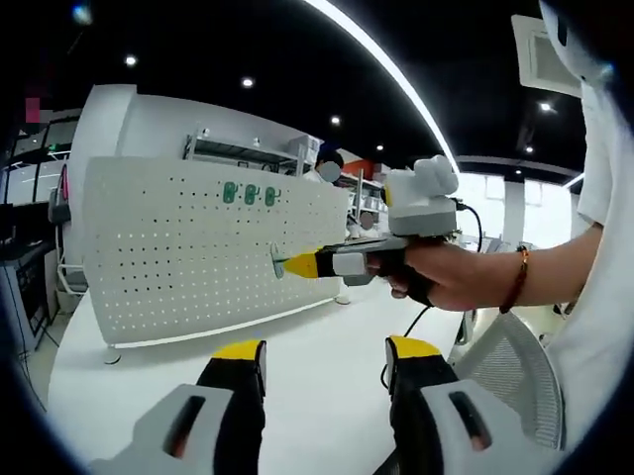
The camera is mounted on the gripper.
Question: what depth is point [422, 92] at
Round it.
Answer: Roughly 222 centimetres.

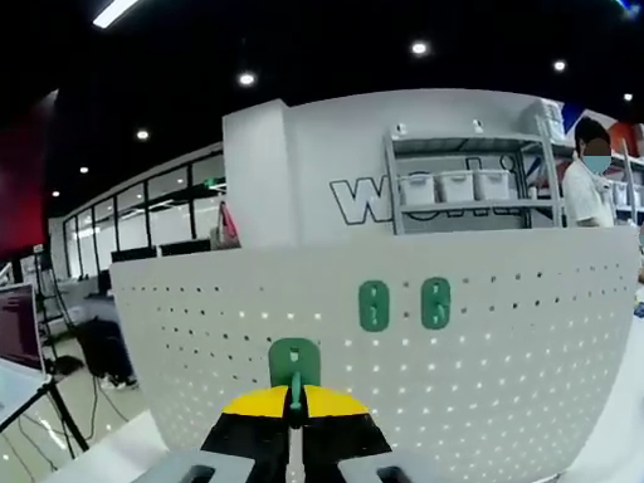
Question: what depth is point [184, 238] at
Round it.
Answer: Roughly 361 centimetres.

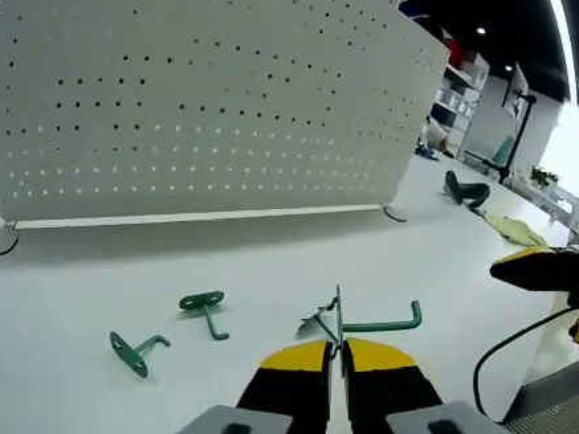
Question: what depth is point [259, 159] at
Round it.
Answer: Roughly 38 centimetres.

